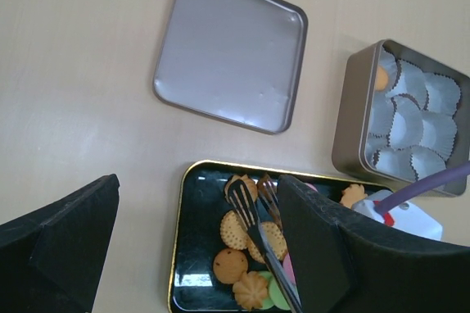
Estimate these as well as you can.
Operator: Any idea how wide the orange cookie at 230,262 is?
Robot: 0.041 m
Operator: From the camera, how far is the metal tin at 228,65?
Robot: 0.414 m
